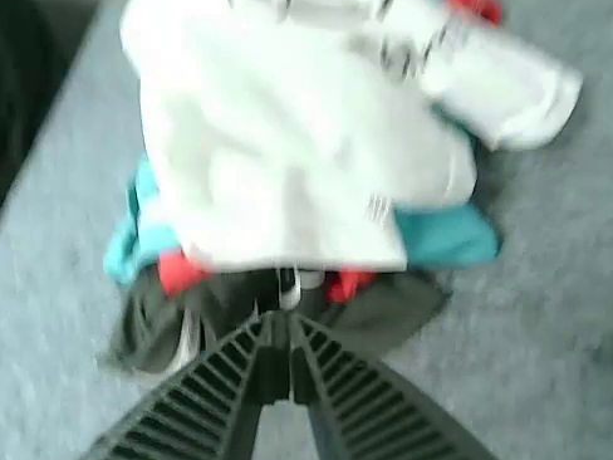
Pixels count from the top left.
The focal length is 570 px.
**Question:** how far apart the white shirt at <297, 142> and the spot at pixel <601, 260>
I need it in cm. Format: JSON
**Answer:** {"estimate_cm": 16.0}

**Question:** What's the camera depth reading for the white shirt at <297, 142>? I need it in cm. Format: JSON
**Answer:** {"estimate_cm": 21.1}

**Question:** What's the distance from my viewpoint to the spot at pixel <601, 260>? I need it in cm. Format: JSON
**Answer:** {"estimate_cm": 26.6}

**Question:** Looking at this photo, is the spot at pixel <285, 128> or the spot at pixel <29, 270> farther from where the picture was taken? Format: JSON
**Answer:** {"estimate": "spot at pixel <29, 270>"}

